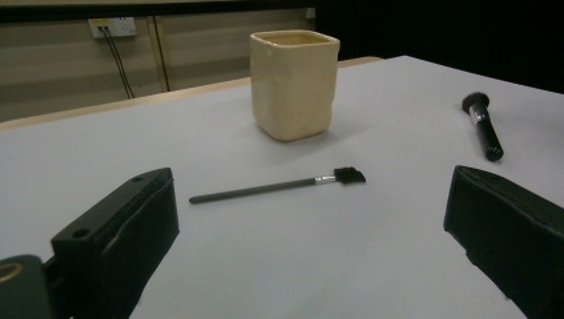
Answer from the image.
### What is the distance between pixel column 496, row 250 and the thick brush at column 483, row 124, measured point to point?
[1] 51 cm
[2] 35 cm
[2]

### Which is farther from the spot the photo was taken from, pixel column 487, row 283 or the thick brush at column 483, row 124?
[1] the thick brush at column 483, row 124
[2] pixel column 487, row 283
[1]

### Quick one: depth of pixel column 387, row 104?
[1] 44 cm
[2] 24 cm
[1]

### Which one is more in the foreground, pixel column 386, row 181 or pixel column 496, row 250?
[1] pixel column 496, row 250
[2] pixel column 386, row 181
[1]

